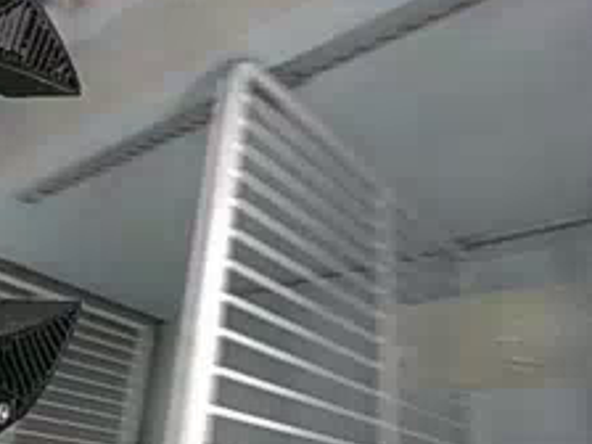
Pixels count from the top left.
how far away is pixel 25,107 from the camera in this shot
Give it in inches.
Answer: 16.3 inches.
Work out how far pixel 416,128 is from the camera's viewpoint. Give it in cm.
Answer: 38.6 centimetres.
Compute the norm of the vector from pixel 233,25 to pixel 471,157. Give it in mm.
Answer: 202 millimetres.
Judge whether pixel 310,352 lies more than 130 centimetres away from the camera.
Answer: No.
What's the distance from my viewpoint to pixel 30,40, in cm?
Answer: 15.4 centimetres.
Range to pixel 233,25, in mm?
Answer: 309 millimetres.
